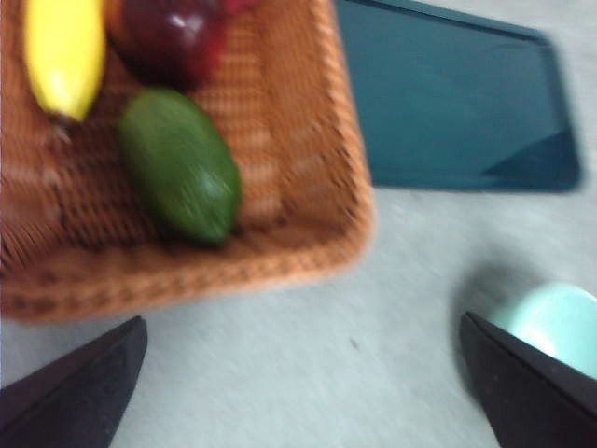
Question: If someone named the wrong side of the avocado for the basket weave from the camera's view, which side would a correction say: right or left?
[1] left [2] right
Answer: 1

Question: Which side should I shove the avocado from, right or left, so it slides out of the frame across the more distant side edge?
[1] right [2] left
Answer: 2

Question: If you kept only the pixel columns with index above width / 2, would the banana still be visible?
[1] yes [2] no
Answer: 2

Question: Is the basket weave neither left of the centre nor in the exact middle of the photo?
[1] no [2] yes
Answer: 1

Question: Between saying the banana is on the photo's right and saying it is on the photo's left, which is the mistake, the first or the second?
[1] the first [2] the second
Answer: 1

